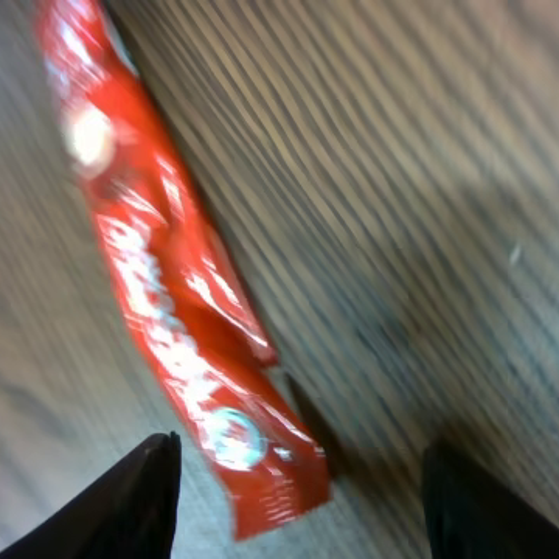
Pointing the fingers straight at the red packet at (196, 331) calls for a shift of 1.0 inches left and 0.3 inches up.
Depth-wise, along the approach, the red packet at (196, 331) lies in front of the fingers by 1.3 inches.
